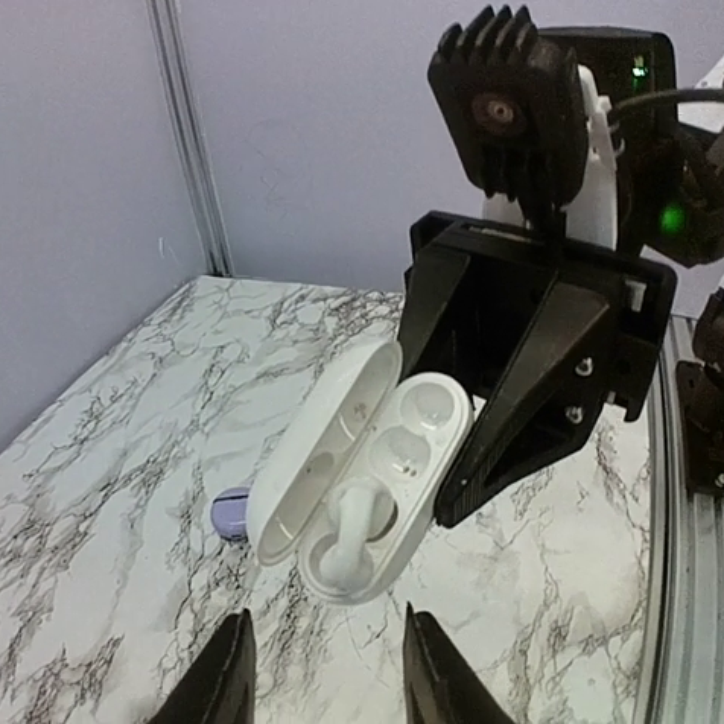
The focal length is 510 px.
Is the tool center point of the end effector to the left of the small lilac rounded case seen at (228, 511)? Write 1 for yes and 0 for no.
0
Horizontally in the image, is the white charging case seen at (364, 428) on the left or the right of the small lilac rounded case seen at (228, 511)?
right
Considering only up and down in the image, which one takes the gripper away from the white charging case seen at (364, 428)?
down
Along the camera's depth axis, is the white charging case seen at (364, 428) closer or farther than the small lilac rounded case seen at (228, 511)?
closer
